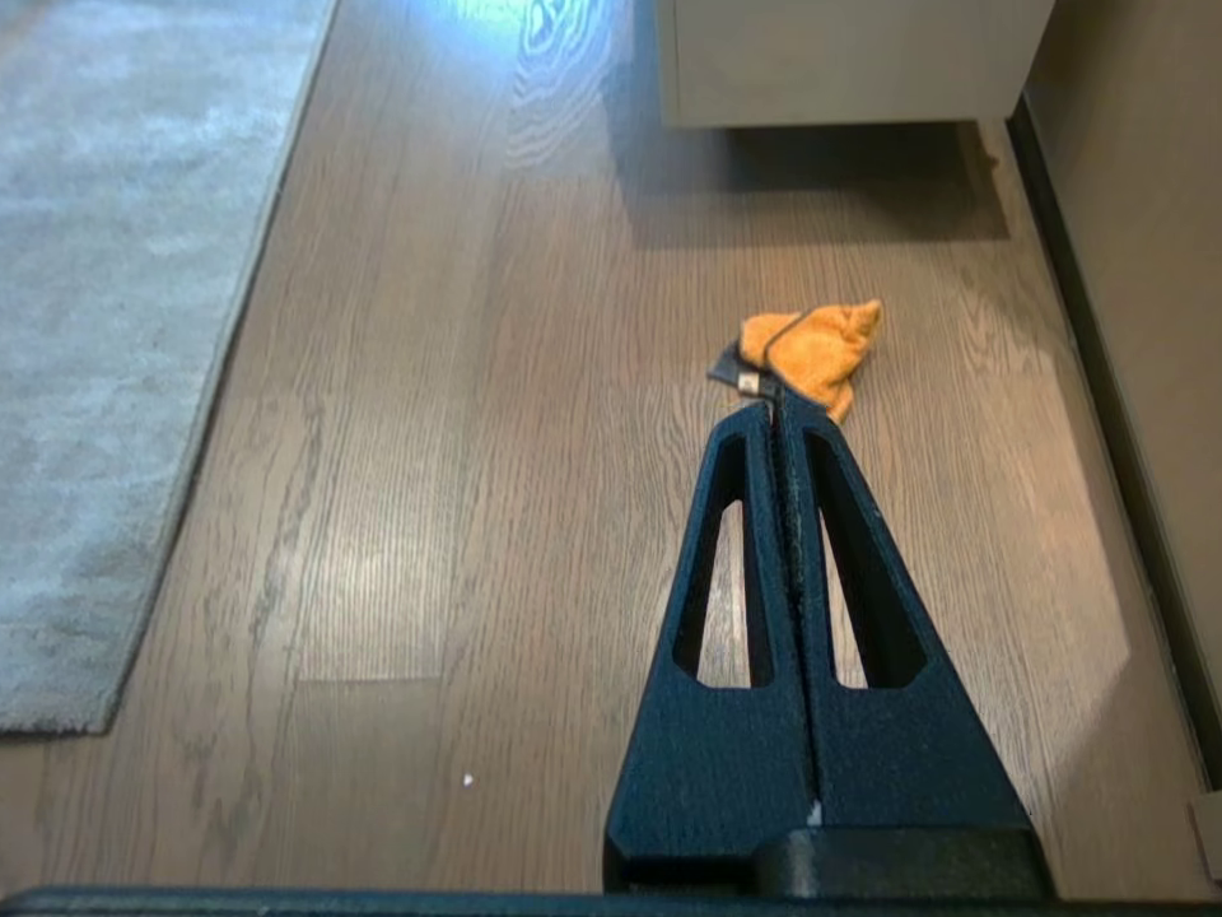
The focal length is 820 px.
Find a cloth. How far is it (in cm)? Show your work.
Location: (811, 348)
Edge pixels: (744, 320), (862, 363)
Apparent span = √((862 - 744)² + (363 - 320)²) = 126 px
True span ≈ 13.2 cm
Distance = focal length · true span / apparent span = 820 · 13.2 / 126 = 85.9 cm
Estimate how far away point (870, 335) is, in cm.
82.8
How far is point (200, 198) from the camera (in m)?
0.985
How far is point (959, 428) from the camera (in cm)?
82.6
